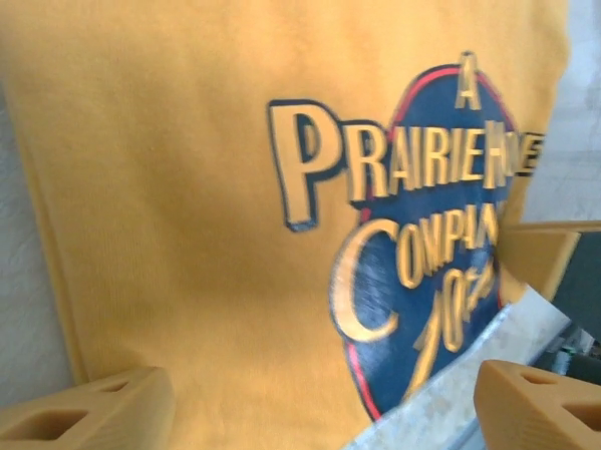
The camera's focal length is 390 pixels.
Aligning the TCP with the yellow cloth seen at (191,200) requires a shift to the left.
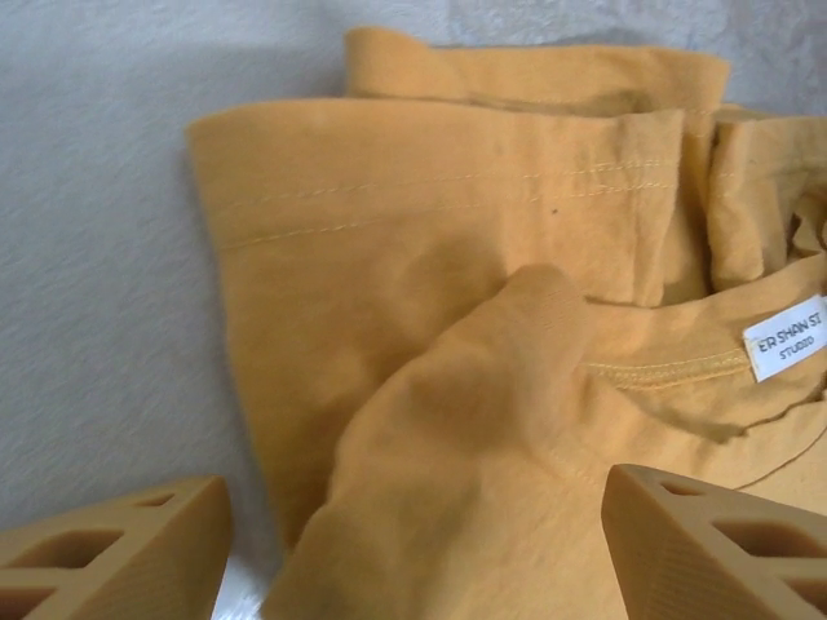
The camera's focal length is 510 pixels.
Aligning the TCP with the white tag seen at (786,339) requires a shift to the right.
